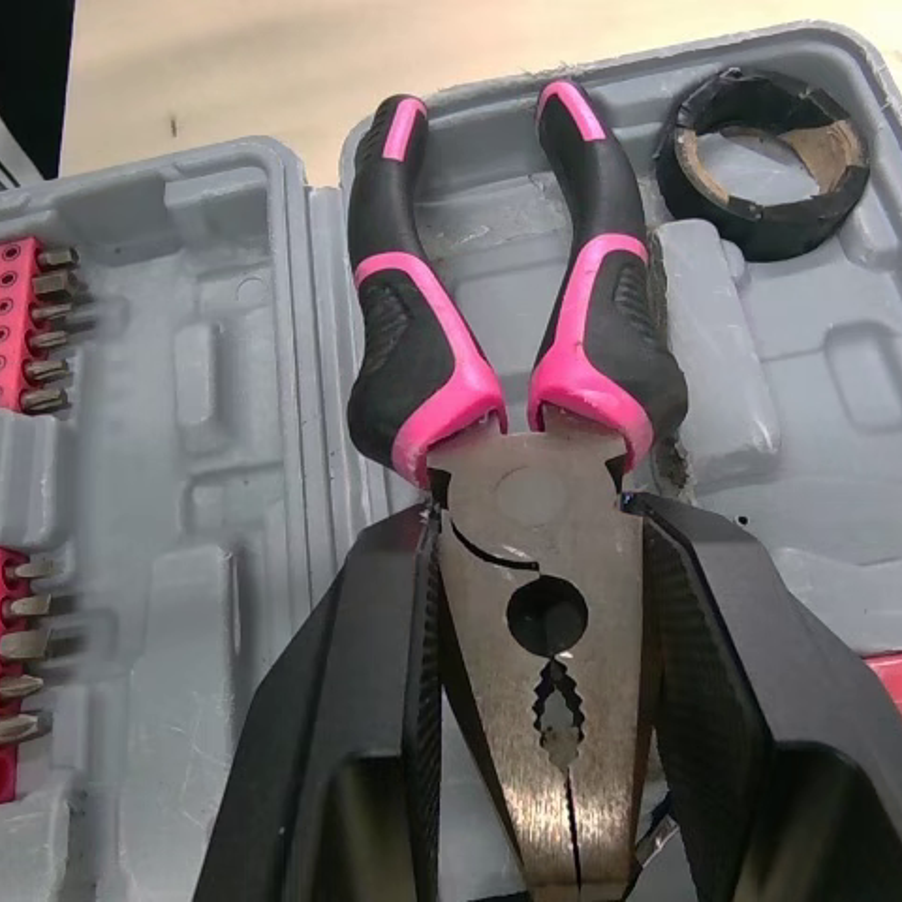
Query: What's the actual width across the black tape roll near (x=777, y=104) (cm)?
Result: About 4.2 centimetres.
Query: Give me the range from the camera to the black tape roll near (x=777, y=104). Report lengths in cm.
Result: About 16.7 centimetres from the camera.
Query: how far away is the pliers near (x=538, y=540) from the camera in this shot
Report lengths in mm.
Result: Depth: 89 millimetres.
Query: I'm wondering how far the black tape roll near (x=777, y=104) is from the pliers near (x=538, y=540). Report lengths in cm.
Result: I'd say 13.4 centimetres.
